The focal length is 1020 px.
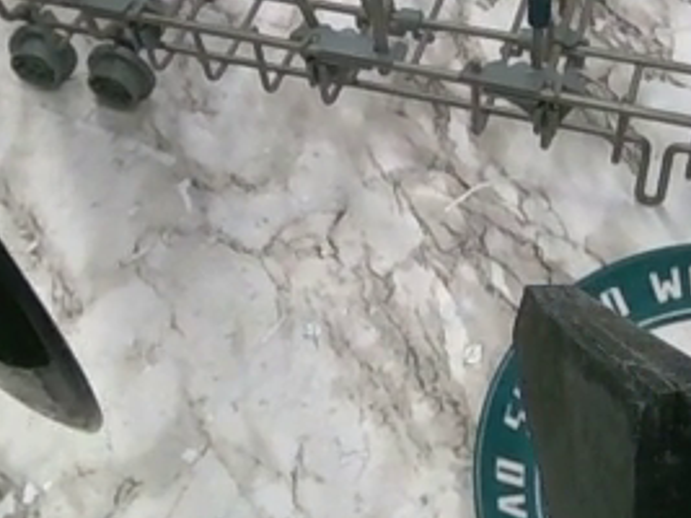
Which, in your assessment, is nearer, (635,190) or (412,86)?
(635,190)

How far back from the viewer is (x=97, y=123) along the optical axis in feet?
1.676

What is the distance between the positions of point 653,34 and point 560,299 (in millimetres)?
407

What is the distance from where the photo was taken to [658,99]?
48.6cm

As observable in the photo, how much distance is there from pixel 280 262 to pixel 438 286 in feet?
0.234

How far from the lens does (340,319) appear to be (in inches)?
17.47

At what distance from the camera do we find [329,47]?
0.413 metres

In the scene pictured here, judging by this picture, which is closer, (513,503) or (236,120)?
(513,503)

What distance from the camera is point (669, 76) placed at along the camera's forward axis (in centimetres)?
49.3

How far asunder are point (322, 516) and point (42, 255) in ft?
0.596

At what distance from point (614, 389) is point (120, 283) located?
14.78 inches

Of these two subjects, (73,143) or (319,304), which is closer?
(319,304)

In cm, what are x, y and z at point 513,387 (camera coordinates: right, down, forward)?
(6.4, 4.9, 40.2)

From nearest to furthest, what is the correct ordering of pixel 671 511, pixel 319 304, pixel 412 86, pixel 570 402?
pixel 671 511 → pixel 570 402 → pixel 319 304 → pixel 412 86

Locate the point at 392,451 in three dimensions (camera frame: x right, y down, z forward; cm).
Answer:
(1.8, 7.6, 41.3)

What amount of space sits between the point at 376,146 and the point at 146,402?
161mm

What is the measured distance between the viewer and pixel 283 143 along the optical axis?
49.3 centimetres

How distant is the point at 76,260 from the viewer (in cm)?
47.0

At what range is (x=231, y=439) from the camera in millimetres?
421

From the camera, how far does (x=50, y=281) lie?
466 mm

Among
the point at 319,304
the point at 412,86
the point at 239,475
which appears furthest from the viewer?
the point at 412,86

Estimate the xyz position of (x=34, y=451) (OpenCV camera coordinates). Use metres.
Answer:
(-0.130, 0.080, 0.426)

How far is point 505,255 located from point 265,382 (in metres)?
0.118
